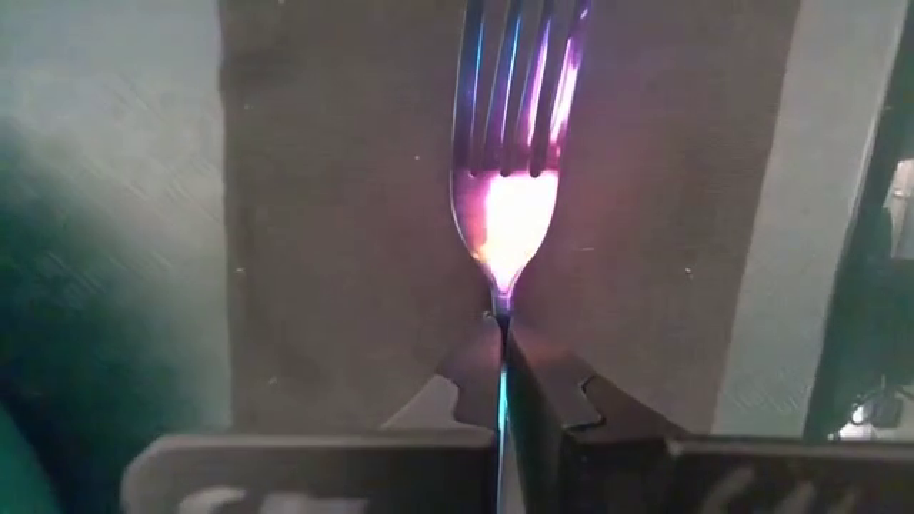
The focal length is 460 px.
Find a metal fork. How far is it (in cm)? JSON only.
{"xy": [503, 176], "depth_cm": 10.1}
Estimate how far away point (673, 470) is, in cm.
3.5
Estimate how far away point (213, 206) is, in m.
0.101
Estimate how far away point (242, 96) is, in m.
0.096
